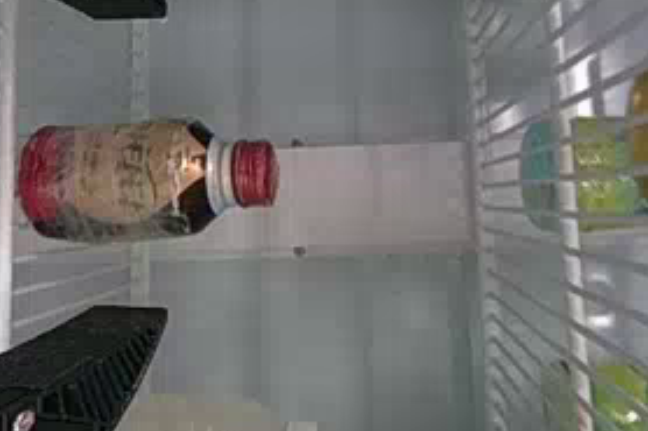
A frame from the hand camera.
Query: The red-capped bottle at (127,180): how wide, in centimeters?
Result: 6.2 centimeters.
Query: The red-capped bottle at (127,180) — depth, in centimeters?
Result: 25.3 centimeters.
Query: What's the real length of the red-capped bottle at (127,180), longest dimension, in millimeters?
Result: 131 millimeters.
